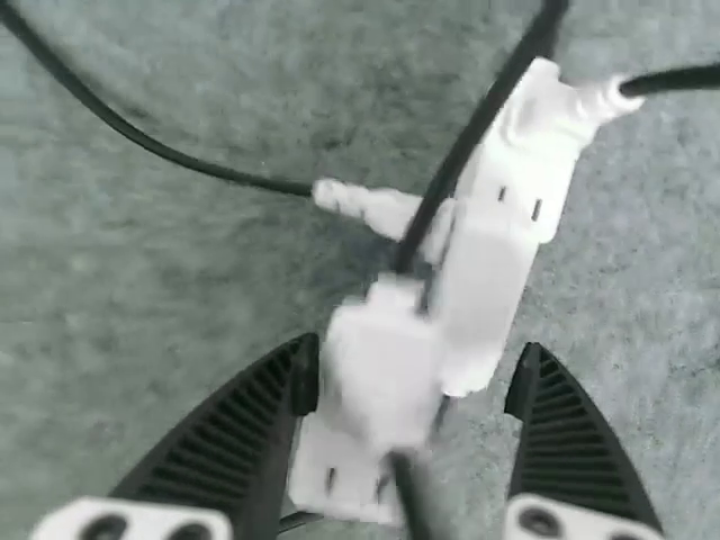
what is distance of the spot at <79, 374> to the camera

160 mm.

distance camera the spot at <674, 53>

181 mm.

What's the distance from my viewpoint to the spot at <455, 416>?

178 mm.

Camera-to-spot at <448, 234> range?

152 mm.

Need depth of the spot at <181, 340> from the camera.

164 mm.

